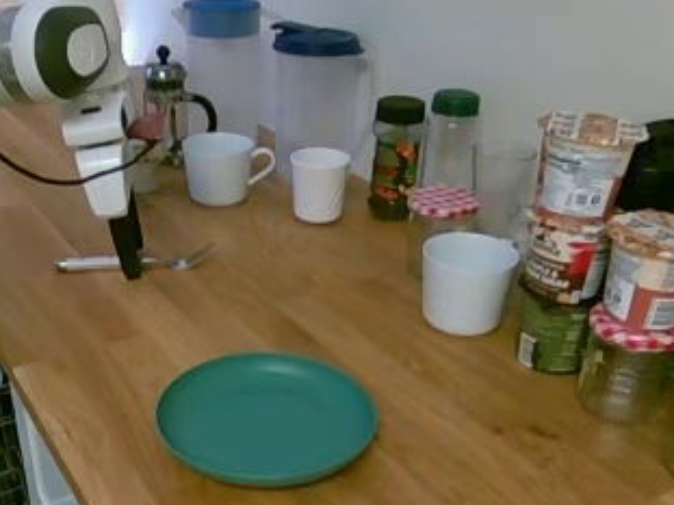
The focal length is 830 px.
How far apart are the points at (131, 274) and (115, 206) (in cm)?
11.8
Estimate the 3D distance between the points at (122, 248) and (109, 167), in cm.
11.8
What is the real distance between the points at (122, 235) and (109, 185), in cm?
8.5
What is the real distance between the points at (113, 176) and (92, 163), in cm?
2.6
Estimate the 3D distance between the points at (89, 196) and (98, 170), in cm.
3.0
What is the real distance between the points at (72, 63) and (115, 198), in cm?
14.6
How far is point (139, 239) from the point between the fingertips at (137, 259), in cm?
4.0
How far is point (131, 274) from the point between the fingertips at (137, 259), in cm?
4.9
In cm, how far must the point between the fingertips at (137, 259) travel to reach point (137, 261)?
5.5
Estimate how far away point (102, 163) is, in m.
0.881
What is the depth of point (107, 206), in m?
0.901
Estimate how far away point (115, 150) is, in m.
0.880
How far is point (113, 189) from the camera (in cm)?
89.2
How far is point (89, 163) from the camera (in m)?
0.882
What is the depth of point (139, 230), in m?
1.067
